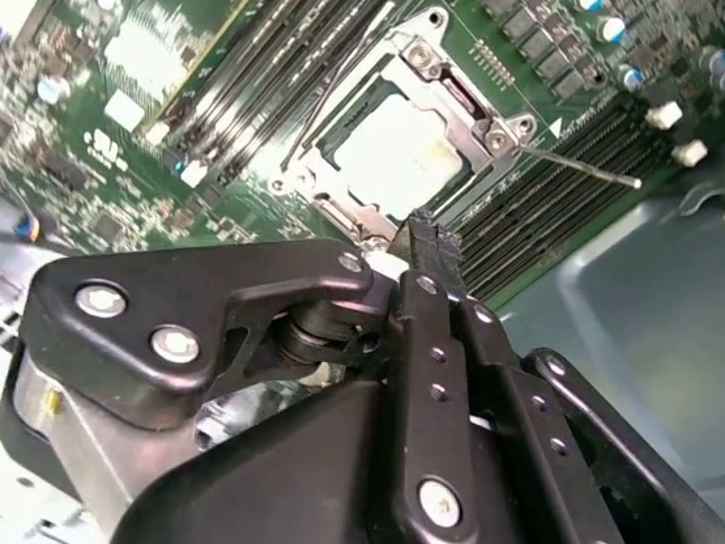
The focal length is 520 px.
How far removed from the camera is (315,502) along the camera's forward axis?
0.063 m

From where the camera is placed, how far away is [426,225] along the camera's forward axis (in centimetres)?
16.1

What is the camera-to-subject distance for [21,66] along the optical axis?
21.5cm

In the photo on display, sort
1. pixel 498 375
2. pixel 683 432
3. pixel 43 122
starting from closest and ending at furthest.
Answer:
pixel 498 375, pixel 683 432, pixel 43 122

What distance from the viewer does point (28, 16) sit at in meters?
0.201

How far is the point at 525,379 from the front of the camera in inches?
3.84

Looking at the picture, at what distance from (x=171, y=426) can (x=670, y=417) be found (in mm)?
149

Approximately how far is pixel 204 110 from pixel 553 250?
0.542 feet

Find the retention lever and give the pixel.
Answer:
(579,168)

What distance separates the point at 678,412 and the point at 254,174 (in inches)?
7.32

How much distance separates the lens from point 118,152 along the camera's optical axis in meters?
0.231

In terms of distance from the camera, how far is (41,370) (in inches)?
2.79

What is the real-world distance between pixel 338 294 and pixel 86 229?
19.3 centimetres

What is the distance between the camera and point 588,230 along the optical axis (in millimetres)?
235

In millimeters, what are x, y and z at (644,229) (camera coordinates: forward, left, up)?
(221, -123, 18)

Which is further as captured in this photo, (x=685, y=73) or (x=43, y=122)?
(x=43, y=122)

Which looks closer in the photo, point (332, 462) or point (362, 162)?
point (332, 462)

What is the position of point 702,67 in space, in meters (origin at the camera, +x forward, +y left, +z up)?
(0.199, -0.134, 0.080)
